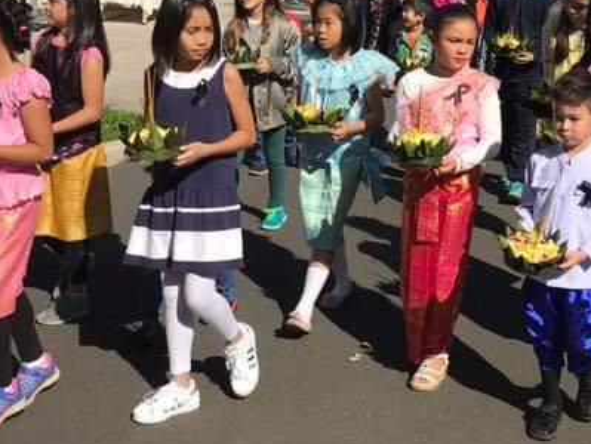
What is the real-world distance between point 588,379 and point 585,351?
221 mm

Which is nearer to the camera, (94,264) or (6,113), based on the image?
(6,113)

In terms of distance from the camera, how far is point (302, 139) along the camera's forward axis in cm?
560

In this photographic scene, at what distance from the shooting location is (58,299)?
226 inches

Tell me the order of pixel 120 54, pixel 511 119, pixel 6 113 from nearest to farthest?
pixel 6 113
pixel 511 119
pixel 120 54

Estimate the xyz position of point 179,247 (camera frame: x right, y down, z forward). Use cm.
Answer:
(-47, 10, 439)

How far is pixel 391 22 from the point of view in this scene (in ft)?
34.1

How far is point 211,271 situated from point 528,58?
3538mm

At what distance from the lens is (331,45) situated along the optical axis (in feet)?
18.3

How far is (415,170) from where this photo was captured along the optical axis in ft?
16.1

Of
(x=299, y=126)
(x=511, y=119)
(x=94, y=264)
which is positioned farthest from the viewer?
(x=511, y=119)

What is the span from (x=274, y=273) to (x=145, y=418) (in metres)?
2.16

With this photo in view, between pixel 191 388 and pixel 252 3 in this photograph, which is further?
pixel 252 3

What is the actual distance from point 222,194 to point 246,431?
38.9 inches

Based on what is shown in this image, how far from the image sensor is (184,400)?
184 inches

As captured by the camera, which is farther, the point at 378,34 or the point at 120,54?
the point at 120,54

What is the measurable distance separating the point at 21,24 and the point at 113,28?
525 inches

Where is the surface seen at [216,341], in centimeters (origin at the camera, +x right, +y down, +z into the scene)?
(-40, 60, 557)

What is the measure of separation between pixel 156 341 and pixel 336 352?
0.90 m

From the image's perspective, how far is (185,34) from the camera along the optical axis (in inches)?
172

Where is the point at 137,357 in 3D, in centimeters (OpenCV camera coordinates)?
(-77, 65, 529)

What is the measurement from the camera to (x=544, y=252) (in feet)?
13.7

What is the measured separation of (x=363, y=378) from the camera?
5.14 m
